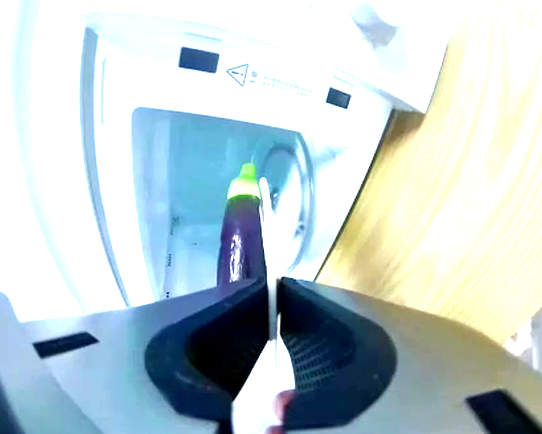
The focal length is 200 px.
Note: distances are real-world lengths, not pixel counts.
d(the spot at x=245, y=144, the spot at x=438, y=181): 32.7 cm
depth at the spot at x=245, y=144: 37.5 cm
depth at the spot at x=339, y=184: 20.2 cm
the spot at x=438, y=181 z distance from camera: 14.2 cm
